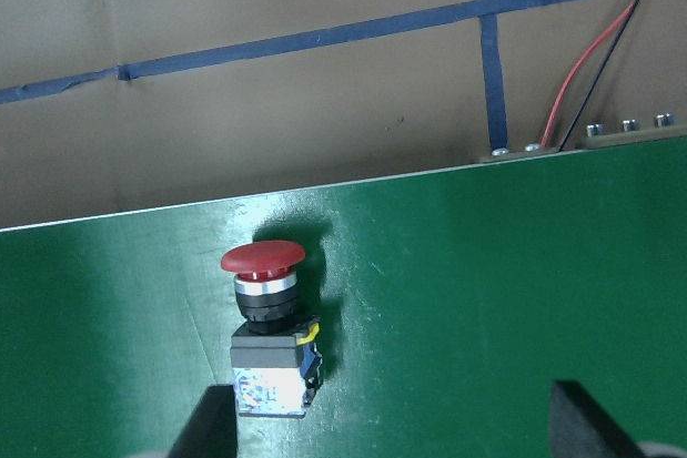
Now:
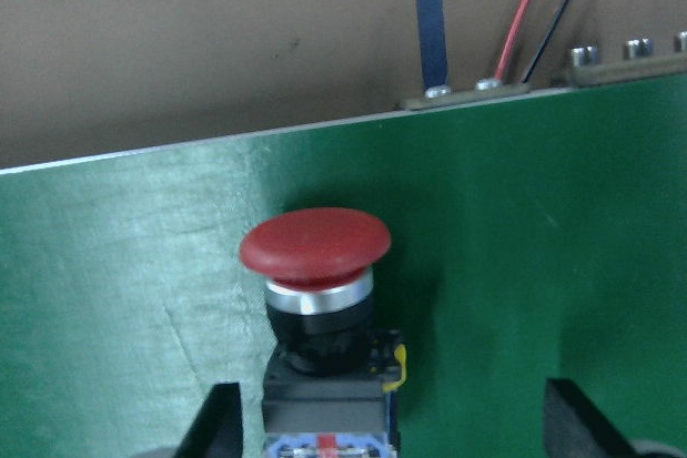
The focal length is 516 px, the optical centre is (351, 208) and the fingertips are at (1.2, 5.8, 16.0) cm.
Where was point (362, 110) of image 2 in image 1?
[444, 164]
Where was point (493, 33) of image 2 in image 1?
[540, 113]
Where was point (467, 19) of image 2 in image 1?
[521, 104]
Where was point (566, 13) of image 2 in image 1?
[592, 99]
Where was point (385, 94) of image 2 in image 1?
[463, 154]
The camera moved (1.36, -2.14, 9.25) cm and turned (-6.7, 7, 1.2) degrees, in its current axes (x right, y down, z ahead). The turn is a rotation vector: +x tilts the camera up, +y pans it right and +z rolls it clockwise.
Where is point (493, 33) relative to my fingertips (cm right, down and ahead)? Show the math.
Same point in image 1: (540, 113)
Lens distortion: small
With the camera's turn undone = (540, 113) rotated by (6.7, -7, -1.2) degrees = (473, 50)
Shift in x = 473 − 493 = -20 px
Pixels from centre = 473 − 351 = 122 px
Depth = (focal length × move right − pixels from centre × move ahead) ÷ shift = (516 × 1.36 − 122 × 9.25) ÷ (-20) = (701.76 − 1128.5) ÷ (-20) = -426.74 ÷ (-20) = 21.3 cm
Right of the camera = (x − centre x) × depth ÷ focal length = (493 − 351) × 21.3 ÷ 516 = 5.9 cm
Down from the camera = (y − centre y) × depth ÷ focal length = (33 − 208) × 21.3 ÷ 516 = -7.2 cm
Offset = (right, down, depth) − fingertips = (5.9, -7.2, 21.3) − (1.2, 5.8, 16.0) = (4.7, -13.0, 5.3) cm
Between the fingers? no
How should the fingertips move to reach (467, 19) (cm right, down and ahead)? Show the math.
Same point in image 1: (521, 104)
Lens distortion: small
With the camera's turn undone = (521, 104) rotated by (6.7, -7, -1.2) degrees = (455, 41)
Shift in y = 41 − 19 = 22 px
Pixels from centre = 41 − 208 = -167 px
Depth = (focal length × move down − pixels from centre × move ahead) ÷ shift = (516 × (-2.14) − (-167) × 9.25) ÷ 22 = (-1104.24 − (-1544.75)) ÷ 22 = 440.51 ÷ 22 = 20.0 cm
Right of the camera = (x − centre x) × depth ÷ focal length = (467 − 351) × 20.0 ÷ 516 = 4.5 cm
Down from the camera = (y − centre y) × depth ÷ focal length = (19 − 208) × 20.0 ÷ 516 = -7.3 cm
Offset = (right, down, depth) − fingertips = (4.5, -7.3, 20.0) − (1.2, 5.8, 16.0) = (3.3, -13.1, 4.0) cm
Between the fingers? no
